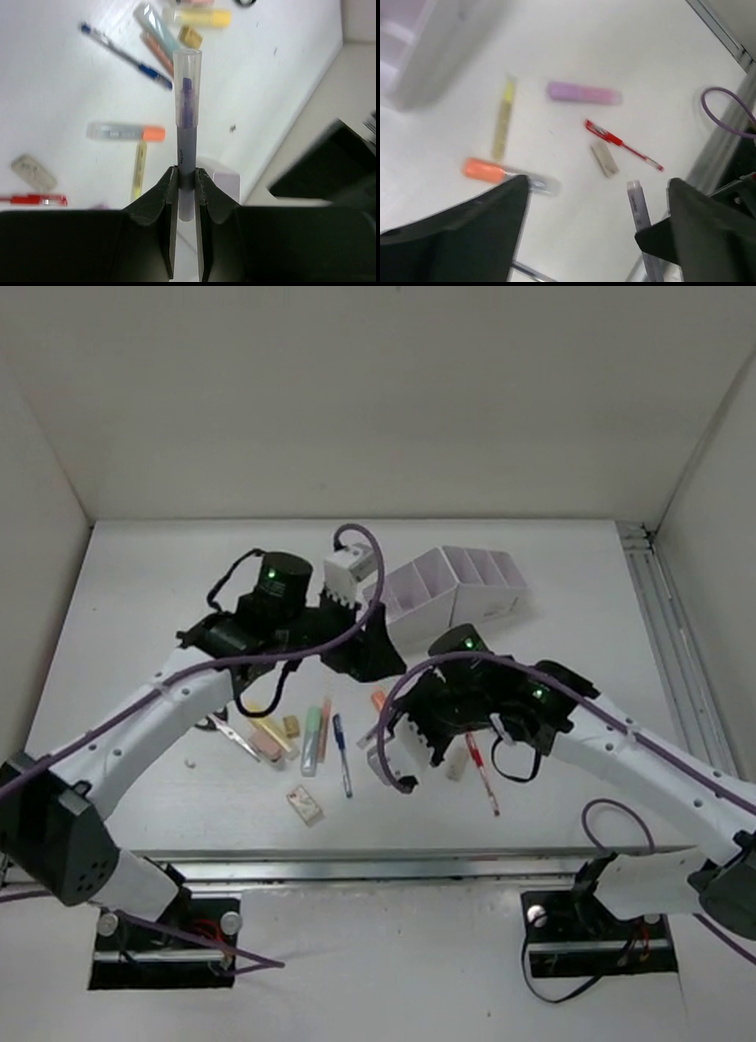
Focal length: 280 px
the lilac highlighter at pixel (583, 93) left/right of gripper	Left
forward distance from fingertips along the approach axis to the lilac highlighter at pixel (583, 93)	9.5in
